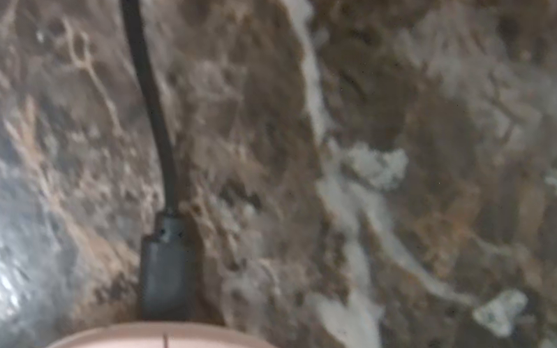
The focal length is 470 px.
Q1. Estimate depth: the black charging plug seen at (165,270).
a. 17.4 cm
b. 37.3 cm
c. 8.1 cm
A1. c. 8.1 cm

Q2. I need to know which of the surface at (431,298) and the surface at (3,194) is farther from the camera.
a. the surface at (431,298)
b. the surface at (3,194)
A2. a. the surface at (431,298)

Q3. Estimate the true distance between the surface at (3,194) and the black charging plug seen at (165,270).
a. 10.1 cm
b. 5.6 cm
c. 3.2 cm
d. 17.9 cm
A3. c. 3.2 cm

Q4. At what distance from the camera does the surface at (416,6) appear?
a. 32.1 cm
b. 9.6 cm
c. 17.5 cm
A4. b. 9.6 cm

Q5. camera to the surface at (220,321) distance pls
a. 1.9 cm
b. 0.9 cm
c. 8.8 cm
d. 4.1 cm
A5. c. 8.8 cm

Q6. Which of the surface at (424,242) and the surface at (26,295) is at the greater distance from the camera?
a. the surface at (424,242)
b. the surface at (26,295)
A6. a. the surface at (424,242)

Q7. Quick check: how far is the surface at (26,295) from the surface at (431,298)?
a. 7.9 cm
b. 16.4 cm
A7. a. 7.9 cm

